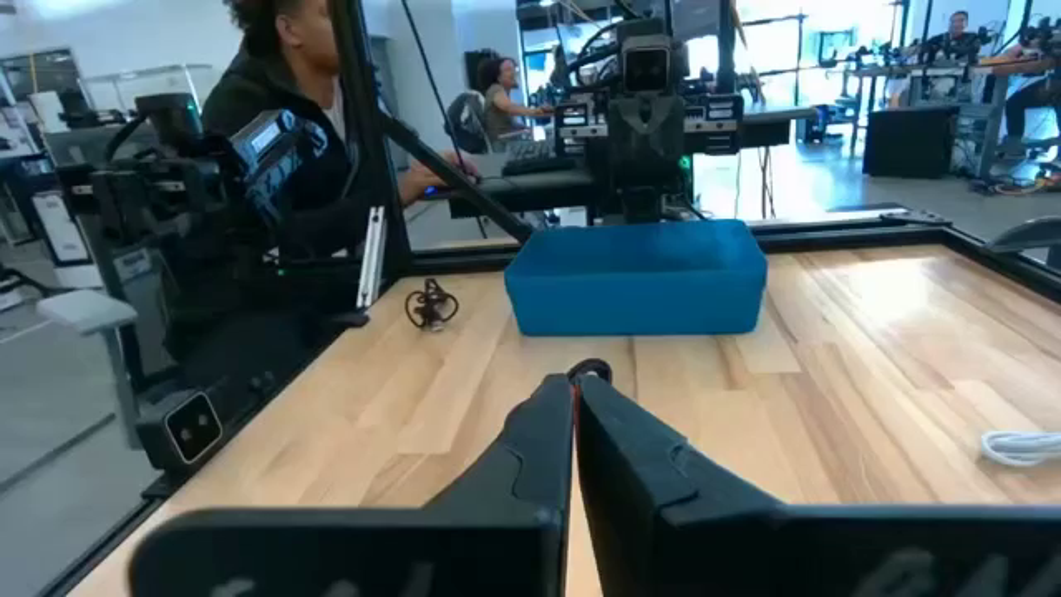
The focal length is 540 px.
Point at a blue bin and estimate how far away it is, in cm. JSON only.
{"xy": [647, 279], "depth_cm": 48.9}
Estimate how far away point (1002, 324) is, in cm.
47.3
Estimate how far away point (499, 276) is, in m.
0.752
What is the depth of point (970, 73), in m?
3.439
